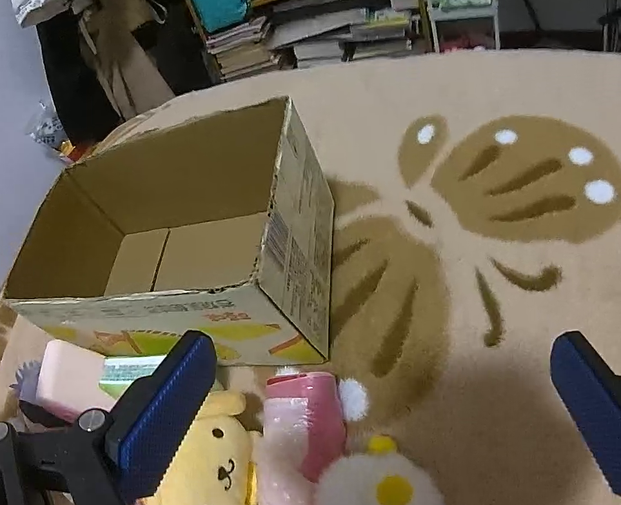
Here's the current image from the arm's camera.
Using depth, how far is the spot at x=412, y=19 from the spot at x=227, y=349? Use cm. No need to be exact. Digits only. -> 111
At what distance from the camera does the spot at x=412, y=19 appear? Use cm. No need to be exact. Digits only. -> 100
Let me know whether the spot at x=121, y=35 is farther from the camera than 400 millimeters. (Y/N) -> Y
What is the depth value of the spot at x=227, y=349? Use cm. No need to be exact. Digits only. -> 25
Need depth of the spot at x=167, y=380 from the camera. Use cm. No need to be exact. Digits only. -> 9
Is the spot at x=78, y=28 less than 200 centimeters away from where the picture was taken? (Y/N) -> Y
